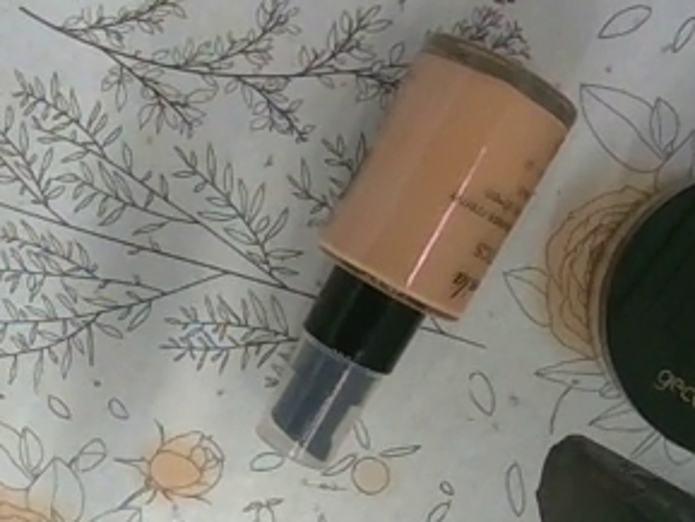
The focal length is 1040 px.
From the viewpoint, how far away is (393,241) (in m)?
0.218

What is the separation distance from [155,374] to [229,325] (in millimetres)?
23

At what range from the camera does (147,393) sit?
0.841 feet

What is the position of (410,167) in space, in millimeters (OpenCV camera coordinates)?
(12, -19, 218)

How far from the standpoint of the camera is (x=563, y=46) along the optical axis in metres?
0.247

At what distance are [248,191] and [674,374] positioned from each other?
0.105m

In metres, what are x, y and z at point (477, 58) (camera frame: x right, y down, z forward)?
(0.025, -0.040, 0.215)

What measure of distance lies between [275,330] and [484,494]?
0.211 feet

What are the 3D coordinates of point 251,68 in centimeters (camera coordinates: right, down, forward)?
(-2.4, -4.6, 25.2)

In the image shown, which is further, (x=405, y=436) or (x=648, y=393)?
(x=405, y=436)

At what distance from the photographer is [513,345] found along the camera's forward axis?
0.251m

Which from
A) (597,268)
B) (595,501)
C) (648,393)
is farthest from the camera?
(597,268)

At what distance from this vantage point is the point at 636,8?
246 mm

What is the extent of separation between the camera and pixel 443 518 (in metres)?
0.253

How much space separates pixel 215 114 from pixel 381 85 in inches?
1.58

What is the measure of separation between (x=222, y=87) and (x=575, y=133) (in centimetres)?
8.4

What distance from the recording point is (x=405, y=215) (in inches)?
8.55

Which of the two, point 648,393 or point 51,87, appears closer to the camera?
point 648,393

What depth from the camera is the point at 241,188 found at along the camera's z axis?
253mm

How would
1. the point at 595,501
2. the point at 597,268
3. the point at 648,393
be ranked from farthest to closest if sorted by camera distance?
the point at 597,268
the point at 648,393
the point at 595,501

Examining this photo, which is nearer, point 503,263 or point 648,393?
point 648,393

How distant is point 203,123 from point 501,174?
0.077 metres

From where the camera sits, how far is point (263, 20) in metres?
0.251
